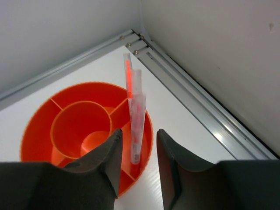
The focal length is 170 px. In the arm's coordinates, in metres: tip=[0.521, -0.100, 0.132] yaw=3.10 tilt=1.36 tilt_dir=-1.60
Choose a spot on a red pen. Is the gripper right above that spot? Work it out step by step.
Red pen: at (136, 110)
Going straight down, the gripper lands at: (141, 148)
Error right in the picture: about -0.005 m
Error up in the picture: about 0.040 m
Picture right, in the arm's axes = (cos(yaw), sin(yaw)) = (cos(3.10), sin(3.10)) = (-0.999, 0.042)
Picture up, in the arm's axes = (-sin(yaw), cos(yaw)) = (-0.042, -0.999)
Move = error right * picture right + error up * picture up = -0.005 * (-0.999, 0.042) + 0.040 * (-0.042, -0.999) = (0.003, -0.040) m
New position = tip + move = (0.521, -0.100) + (0.003, -0.040) = (0.524, -0.140) m
Distance to move = sqrt(0.003^2 + (-0.040)^2) = 0.040 m
Lined up (within 0.02 m)? 0.040 >= 0.02, so no
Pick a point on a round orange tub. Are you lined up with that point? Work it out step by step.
Round orange tub: at (83, 92)
Going straight down, the gripper lands at: (141, 148)
Error right in the picture: about -0.077 m
Error up in the picture: about 0.078 m
Picture right, in the arm's axes = (cos(yaw), sin(yaw)) = (cos(3.10), sin(3.10)) = (-0.999, 0.042)
Picture up, in the arm's axes = (-sin(yaw), cos(yaw)) = (-0.042, -0.999)
Move = error right * picture right + error up * picture up = -0.077 * (-0.999, 0.042) + 0.078 * (-0.042, -0.999) = (0.074, -0.081) m
New position = tip + move = (0.521, -0.100) + (0.074, -0.081) = (0.595, -0.181) m
Distance to move = sqrt(0.074^2 + (-0.081)^2) = 0.110 m
Lined up (within 0.02 m)? 0.110 >= 0.02, so no
